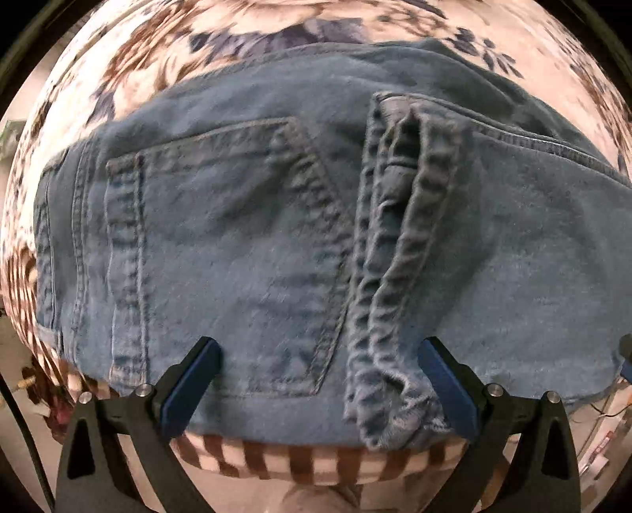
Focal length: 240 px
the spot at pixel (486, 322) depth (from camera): 10.3 cm.
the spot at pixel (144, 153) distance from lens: 11.0 cm.
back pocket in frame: Yes.
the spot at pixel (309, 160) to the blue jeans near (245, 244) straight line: 5.1 cm.
